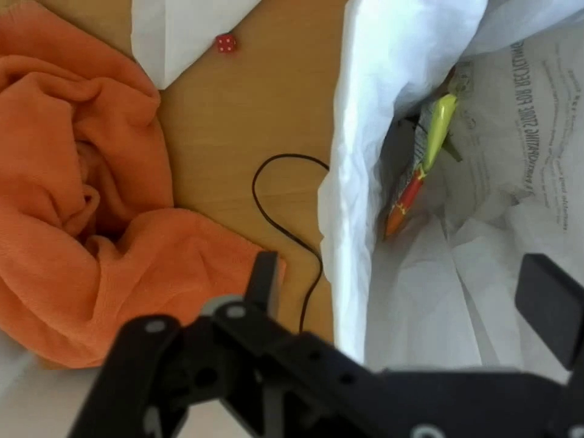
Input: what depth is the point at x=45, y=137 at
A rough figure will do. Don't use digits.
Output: four hundred two millimetres
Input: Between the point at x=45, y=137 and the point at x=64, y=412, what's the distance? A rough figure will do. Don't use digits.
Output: three hundred sixty-one millimetres
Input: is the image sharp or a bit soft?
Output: It's a bit soft, with fine detail slightly blurred.
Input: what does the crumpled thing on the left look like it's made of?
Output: soft fabric, like fleece or towelling
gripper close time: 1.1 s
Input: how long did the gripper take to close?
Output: 1.1 s
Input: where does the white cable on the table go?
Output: the cable is black, not white; it curves down towards the gripper
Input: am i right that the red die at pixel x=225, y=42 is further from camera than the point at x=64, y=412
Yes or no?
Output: no
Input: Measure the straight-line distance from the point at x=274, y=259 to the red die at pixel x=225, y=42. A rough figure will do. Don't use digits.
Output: three hundred thirty millimetres
